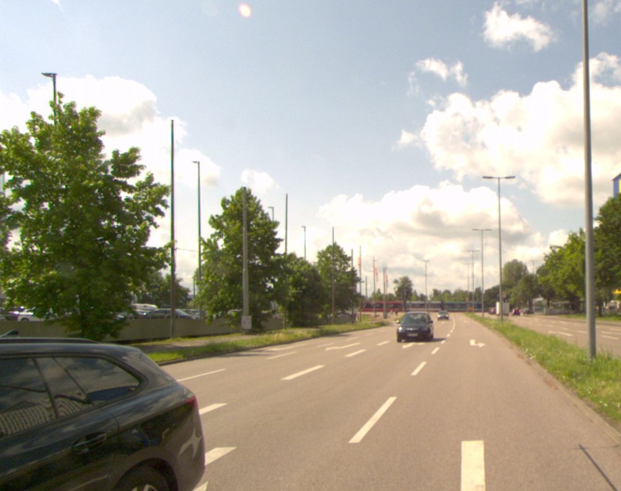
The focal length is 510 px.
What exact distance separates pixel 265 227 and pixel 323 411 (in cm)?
3044

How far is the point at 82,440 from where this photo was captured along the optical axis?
314 centimetres

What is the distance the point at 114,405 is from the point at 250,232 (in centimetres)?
3633

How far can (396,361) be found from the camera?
52.2 feet

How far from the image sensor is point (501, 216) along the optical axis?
1527 inches

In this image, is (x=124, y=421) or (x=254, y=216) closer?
(x=124, y=421)

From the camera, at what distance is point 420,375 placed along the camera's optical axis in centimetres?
1221

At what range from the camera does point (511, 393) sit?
8.67m

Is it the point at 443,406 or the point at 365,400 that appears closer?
the point at 443,406

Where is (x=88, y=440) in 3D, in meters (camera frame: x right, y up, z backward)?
(-1.15, -1.08, -3.16)

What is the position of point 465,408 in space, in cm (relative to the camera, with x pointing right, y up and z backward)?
(244, -262, -766)

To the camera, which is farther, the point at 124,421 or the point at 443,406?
the point at 443,406

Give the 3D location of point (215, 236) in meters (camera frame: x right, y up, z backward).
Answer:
(-6.13, 0.42, -40.67)

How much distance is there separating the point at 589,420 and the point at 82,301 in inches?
845

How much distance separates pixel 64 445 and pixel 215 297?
38.0 m

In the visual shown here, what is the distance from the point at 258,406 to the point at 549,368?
20.4 feet

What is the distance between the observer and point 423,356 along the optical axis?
16949 millimetres

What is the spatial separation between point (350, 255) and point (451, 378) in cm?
5386

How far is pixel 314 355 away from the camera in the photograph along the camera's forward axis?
20321 millimetres

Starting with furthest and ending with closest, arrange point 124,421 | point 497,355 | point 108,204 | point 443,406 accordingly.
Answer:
point 108,204, point 497,355, point 443,406, point 124,421

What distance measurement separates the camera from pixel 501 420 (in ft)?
21.7

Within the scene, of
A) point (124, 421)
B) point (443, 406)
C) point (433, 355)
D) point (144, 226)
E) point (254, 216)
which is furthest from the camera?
point (254, 216)

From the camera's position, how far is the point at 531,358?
12.8 m
